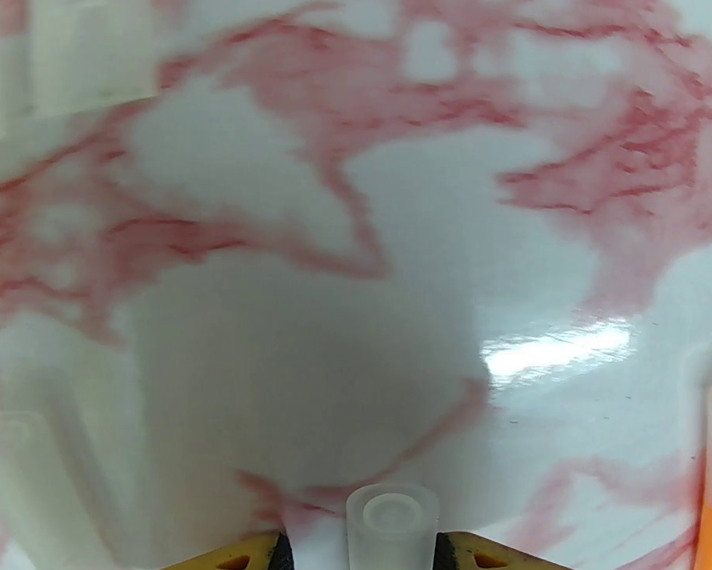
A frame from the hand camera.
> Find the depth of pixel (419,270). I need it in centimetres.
7.3 centimetres.
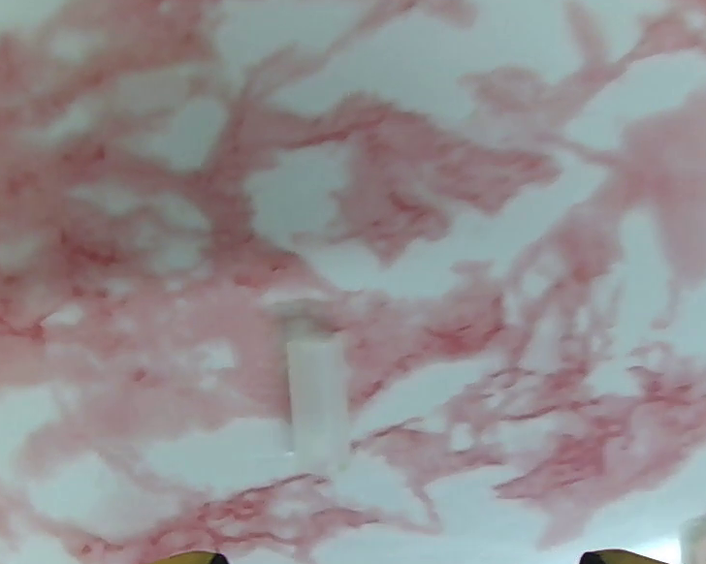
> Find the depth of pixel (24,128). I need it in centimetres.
17.2 centimetres.
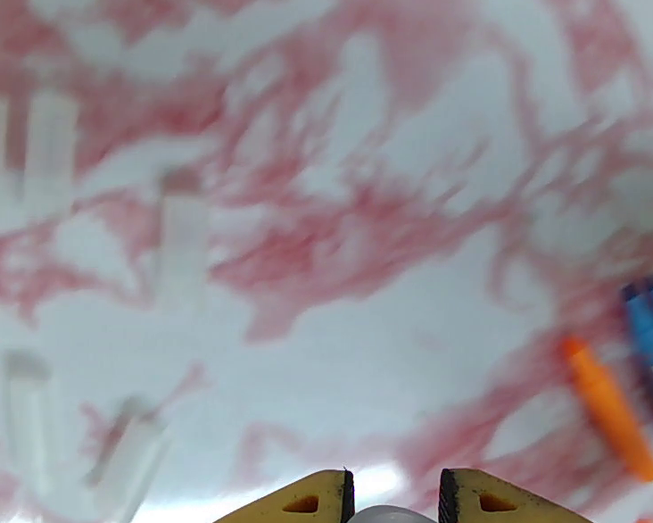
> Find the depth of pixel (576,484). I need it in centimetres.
26.9 centimetres.
